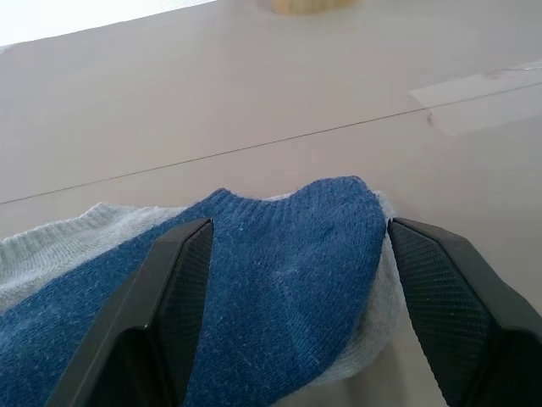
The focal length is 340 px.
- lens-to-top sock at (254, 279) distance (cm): 12.1
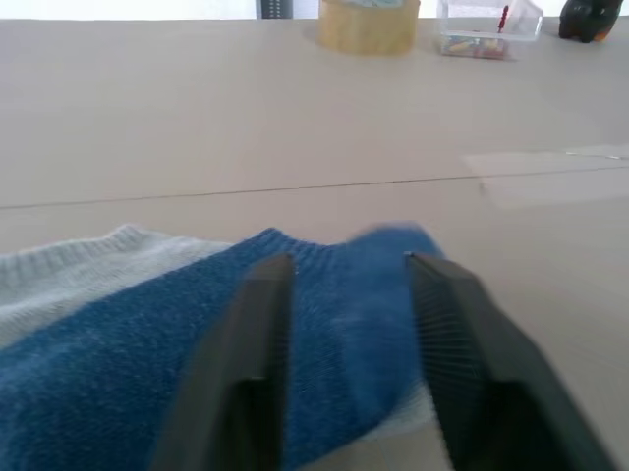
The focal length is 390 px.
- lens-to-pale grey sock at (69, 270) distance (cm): 14.6
